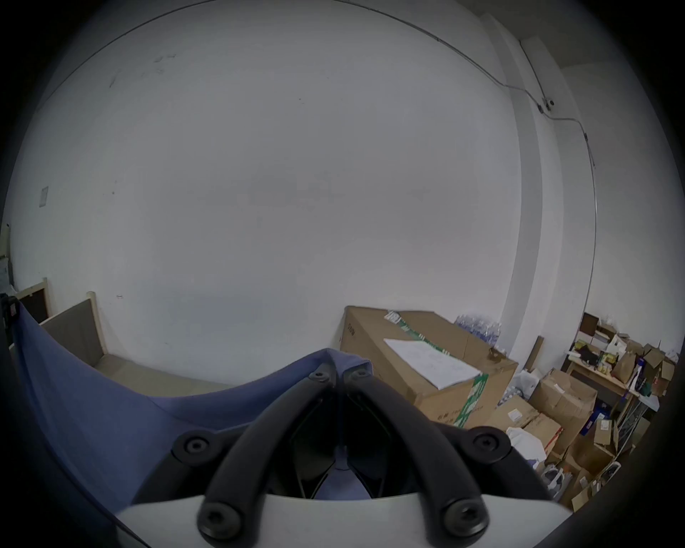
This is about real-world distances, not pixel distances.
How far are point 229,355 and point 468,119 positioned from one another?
2023mm

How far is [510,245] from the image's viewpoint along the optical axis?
121.0 centimetres

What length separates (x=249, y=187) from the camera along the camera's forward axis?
74.2 cm

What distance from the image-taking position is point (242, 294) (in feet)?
2.727

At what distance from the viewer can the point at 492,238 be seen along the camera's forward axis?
3.721 feet

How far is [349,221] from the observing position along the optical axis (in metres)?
0.878

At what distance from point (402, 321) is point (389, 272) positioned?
249 millimetres

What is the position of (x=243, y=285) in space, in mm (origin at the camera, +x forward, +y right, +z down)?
(825, -435, 49)

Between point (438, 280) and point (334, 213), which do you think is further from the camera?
point (438, 280)

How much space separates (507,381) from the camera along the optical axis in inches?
21.69

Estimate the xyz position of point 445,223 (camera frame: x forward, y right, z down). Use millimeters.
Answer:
(1005, 564, -280)

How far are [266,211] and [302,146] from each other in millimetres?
327

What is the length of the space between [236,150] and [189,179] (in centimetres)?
24.3

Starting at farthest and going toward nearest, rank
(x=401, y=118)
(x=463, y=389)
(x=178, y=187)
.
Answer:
(x=401, y=118), (x=178, y=187), (x=463, y=389)

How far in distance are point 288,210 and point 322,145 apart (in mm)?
329

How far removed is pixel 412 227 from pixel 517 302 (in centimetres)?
117.4

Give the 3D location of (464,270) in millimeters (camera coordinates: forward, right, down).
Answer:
(1110, 751, -28)

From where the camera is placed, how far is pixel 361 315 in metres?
0.874

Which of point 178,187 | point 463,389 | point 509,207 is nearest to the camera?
point 463,389

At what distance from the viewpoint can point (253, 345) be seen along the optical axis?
89.0 cm

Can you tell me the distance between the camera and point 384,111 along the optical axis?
80.3cm

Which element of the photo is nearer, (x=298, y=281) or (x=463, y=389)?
(x=463, y=389)
